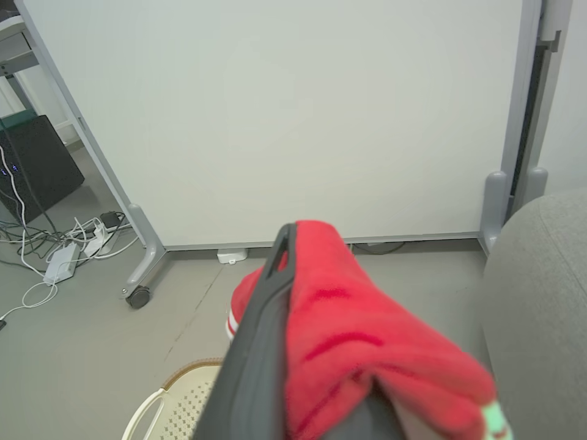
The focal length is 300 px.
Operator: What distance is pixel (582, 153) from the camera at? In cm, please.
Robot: 57.2 cm
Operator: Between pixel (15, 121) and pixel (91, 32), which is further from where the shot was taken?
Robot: Pixel (15, 121)
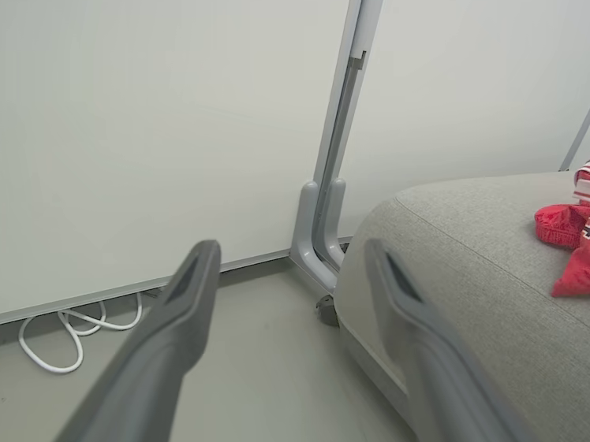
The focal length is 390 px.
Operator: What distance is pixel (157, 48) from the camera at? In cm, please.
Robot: 53.1 cm
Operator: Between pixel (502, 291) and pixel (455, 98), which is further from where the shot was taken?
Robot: Pixel (455, 98)
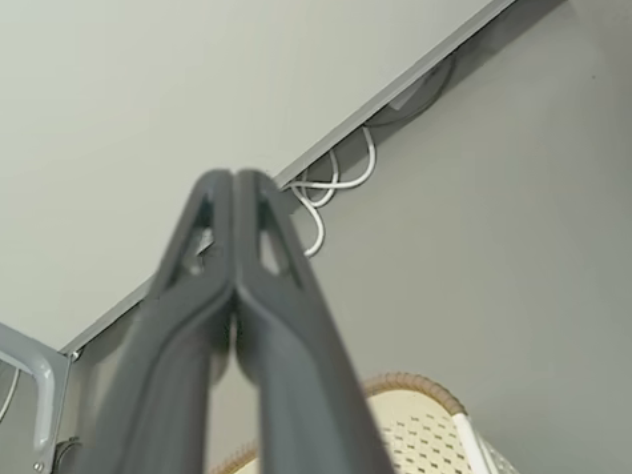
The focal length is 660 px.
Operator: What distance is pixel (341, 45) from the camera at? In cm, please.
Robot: 77.7 cm
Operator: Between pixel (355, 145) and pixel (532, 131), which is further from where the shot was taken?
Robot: Pixel (355, 145)
